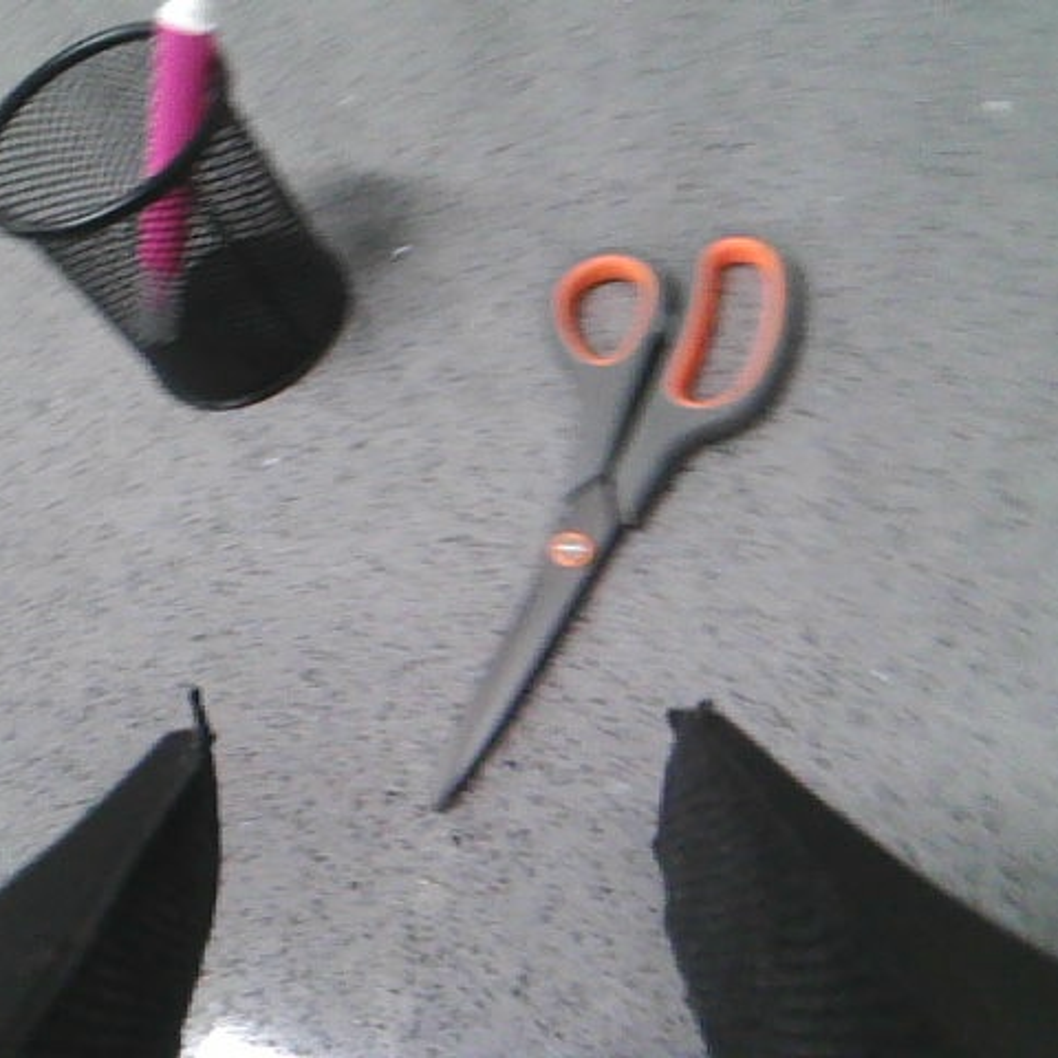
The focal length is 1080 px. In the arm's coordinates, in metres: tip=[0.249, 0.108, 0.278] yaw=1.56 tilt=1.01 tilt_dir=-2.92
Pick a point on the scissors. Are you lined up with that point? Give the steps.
Scissors: at (646, 419)
Where the gripper would land if lowered straight down: (706, 1033)
Error right in the image: about 0.012 m, ignoring height (the point only appears left of the landing spot because of the viewpoint)
Error up in the image: about 0.159 m
Image right, in the arm's axes = (cos(yaw), sin(yaw)) = (cos(1.56), sin(1.56)) = (0.011, 1.000)
Image up, in the arm's axes = (-sin(yaw), cos(yaw)) = (-1.000, 0.011)
Move = error right * image right + error up * image up = 0.012 * (0.011, 1.000) + 0.159 * (-1.000, 0.011) = (-0.159, 0.014) m
Goal = tip + move = (0.249, 0.108) + (-0.159, 0.014) = (0.090, 0.122) m
Length of the move = sqrt((-0.159)^2 + 0.014^2) = 0.160 m
Lined up (within 0.02 m)? 0.160 >= 0.02, so no
